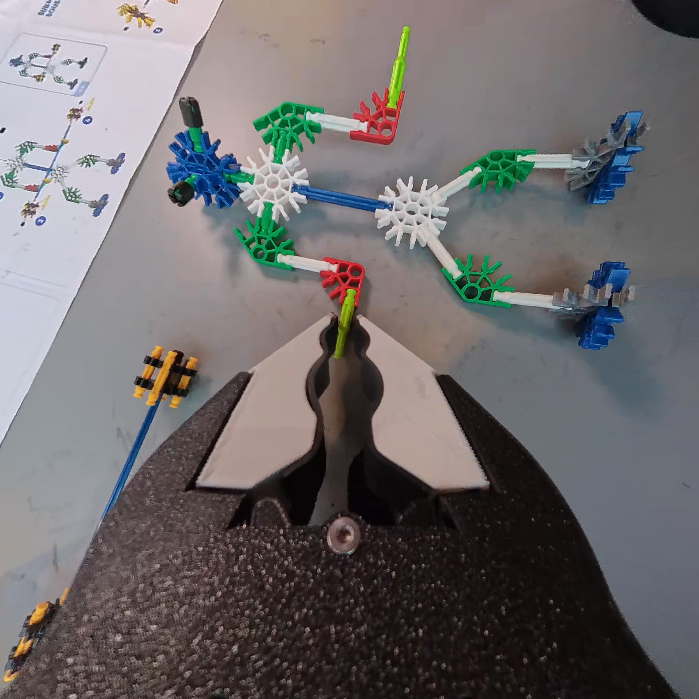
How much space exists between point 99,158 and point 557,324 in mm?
292

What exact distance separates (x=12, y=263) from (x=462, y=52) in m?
0.310

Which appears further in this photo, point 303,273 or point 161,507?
point 303,273

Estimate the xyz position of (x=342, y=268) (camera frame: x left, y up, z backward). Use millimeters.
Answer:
(4, 45, -161)

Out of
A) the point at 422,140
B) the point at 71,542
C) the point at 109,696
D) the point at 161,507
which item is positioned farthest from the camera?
the point at 422,140

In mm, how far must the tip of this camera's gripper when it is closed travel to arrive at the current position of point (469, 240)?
81

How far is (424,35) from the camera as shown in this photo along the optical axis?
0.195 m

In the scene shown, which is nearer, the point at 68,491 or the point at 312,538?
the point at 312,538

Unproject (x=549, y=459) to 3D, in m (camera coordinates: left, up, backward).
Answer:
(-0.093, -0.051, -0.136)

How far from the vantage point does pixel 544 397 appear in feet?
0.466

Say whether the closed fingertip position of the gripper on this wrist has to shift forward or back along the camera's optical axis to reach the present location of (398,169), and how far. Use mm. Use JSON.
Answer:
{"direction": "forward", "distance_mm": 22}

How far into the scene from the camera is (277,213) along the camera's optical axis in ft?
0.525

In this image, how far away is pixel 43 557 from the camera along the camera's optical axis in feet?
0.458

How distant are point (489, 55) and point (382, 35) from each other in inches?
2.82

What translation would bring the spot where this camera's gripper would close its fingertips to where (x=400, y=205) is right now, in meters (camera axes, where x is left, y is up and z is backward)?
(-0.027, 0.062, -0.003)

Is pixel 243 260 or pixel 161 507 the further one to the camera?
pixel 243 260

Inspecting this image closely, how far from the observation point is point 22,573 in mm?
139

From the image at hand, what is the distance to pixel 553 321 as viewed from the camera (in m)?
0.150

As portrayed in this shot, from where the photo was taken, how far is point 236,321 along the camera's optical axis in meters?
0.161

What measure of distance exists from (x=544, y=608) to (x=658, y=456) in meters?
0.143

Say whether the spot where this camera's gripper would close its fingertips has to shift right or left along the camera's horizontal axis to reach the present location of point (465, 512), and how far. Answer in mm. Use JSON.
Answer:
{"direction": "right", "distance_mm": 24}

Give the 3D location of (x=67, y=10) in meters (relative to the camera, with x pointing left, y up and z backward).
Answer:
(0.211, 0.253, -0.219)

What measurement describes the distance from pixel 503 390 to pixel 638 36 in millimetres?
243

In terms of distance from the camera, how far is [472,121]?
17.9 centimetres

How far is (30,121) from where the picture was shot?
0.652 feet

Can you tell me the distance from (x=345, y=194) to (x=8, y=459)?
22.2 centimetres

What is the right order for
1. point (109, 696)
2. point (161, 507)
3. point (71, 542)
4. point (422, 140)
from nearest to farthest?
point (109, 696) < point (161, 507) < point (71, 542) < point (422, 140)
